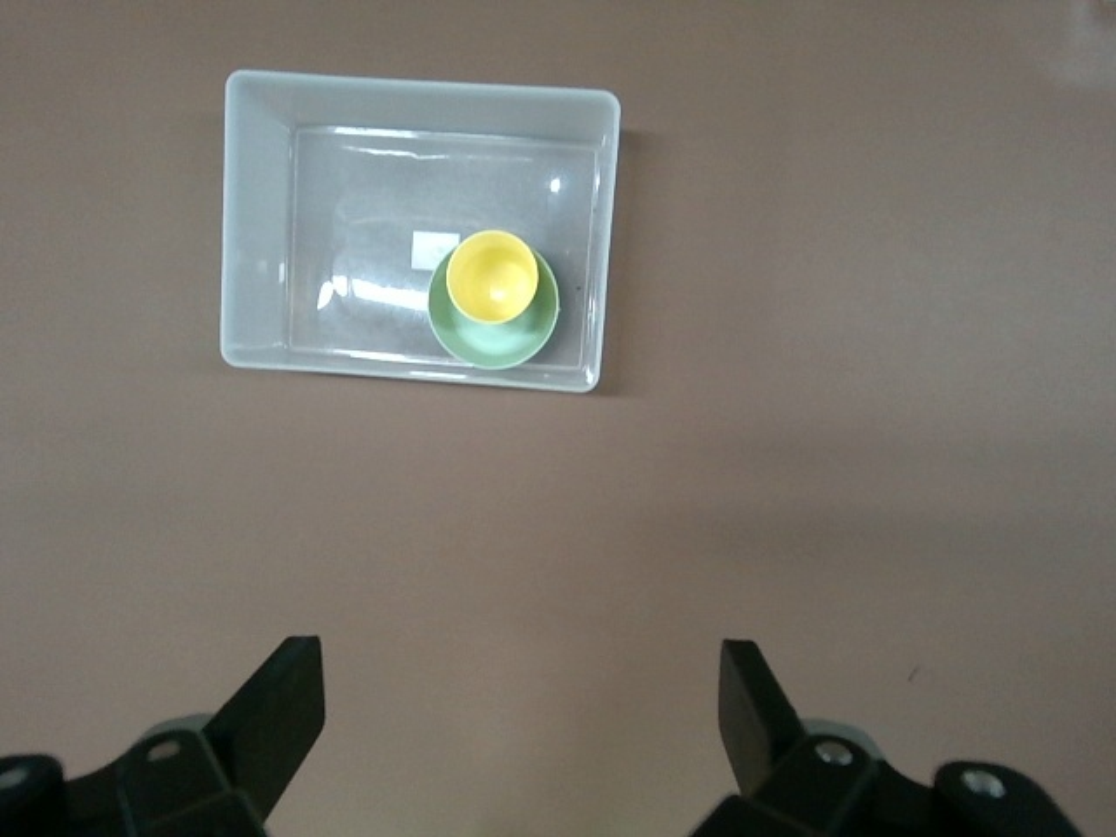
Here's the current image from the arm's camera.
**Question:** Quick check: width of the cup?
Options: 3.2 cm | 5.0 cm | 12.1 cm | 7.8 cm
**Answer:** 7.8 cm

